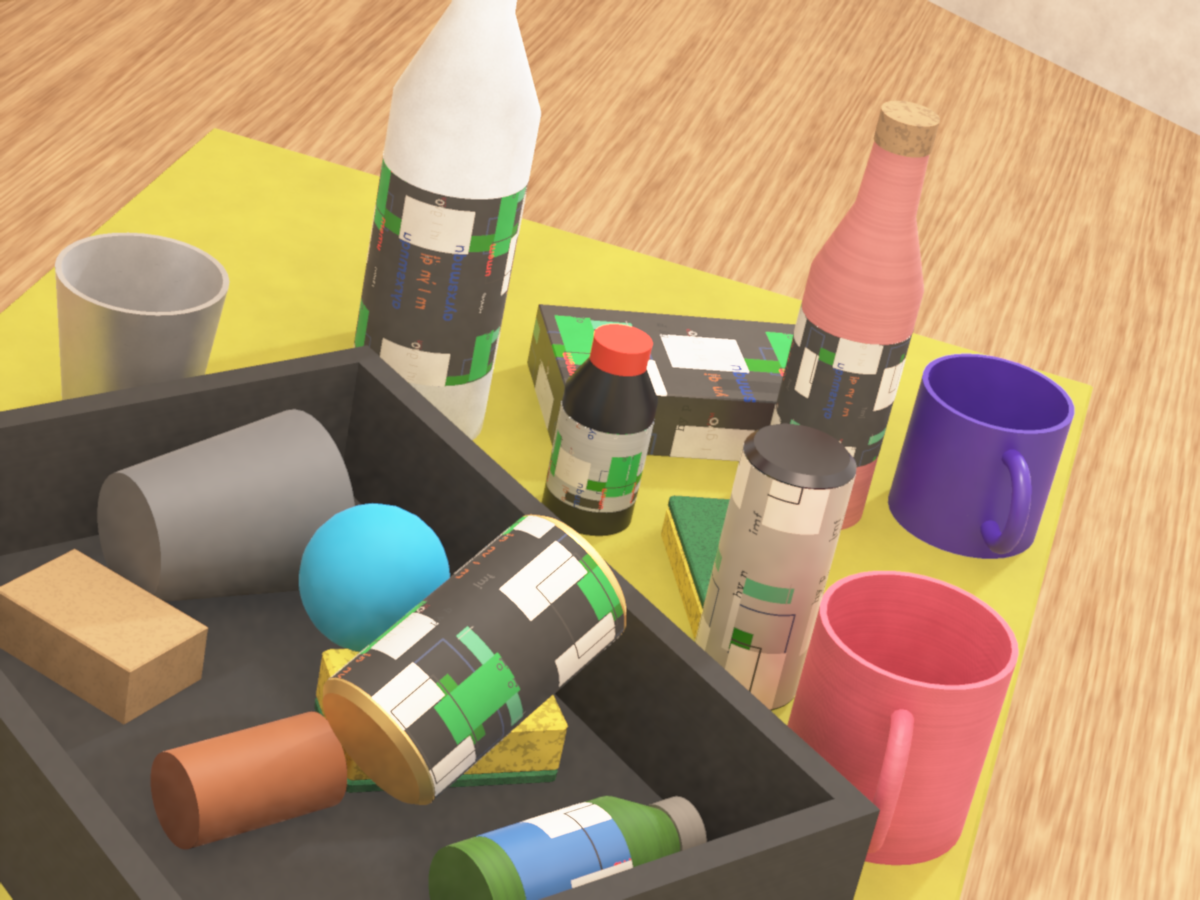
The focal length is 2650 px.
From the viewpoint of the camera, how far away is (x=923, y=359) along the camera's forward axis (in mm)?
1610

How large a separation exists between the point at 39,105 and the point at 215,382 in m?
2.376

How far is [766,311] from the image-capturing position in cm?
162.7

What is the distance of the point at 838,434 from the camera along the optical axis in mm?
1384

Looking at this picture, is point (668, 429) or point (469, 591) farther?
point (668, 429)

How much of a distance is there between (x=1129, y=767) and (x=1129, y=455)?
0.667 metres

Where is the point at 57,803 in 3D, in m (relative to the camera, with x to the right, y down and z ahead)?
(-0.206, 0.134, 1.004)

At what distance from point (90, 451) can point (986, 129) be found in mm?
3007

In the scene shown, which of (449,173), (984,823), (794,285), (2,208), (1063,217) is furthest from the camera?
(1063,217)

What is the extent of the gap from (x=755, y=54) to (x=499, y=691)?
320.1cm

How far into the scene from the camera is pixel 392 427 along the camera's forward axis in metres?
1.312

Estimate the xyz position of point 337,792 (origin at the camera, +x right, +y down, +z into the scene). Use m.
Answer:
(-0.111, 0.144, 1.117)

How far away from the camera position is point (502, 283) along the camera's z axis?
1.383 m

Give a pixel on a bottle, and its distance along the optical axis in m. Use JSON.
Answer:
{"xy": [603, 434], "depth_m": 1.338}

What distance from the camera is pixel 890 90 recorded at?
13.660ft

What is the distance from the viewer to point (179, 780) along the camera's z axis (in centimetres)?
108.3

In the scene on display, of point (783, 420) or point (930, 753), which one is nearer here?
point (930, 753)

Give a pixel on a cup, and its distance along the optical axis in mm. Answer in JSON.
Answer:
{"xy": [132, 337], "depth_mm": 1276}

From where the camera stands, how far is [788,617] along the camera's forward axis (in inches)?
48.36
